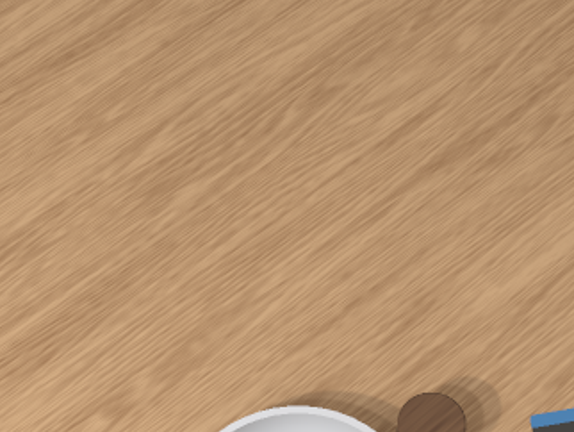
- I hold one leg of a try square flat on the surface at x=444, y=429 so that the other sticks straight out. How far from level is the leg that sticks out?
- 90°
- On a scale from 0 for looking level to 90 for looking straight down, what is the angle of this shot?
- 58°
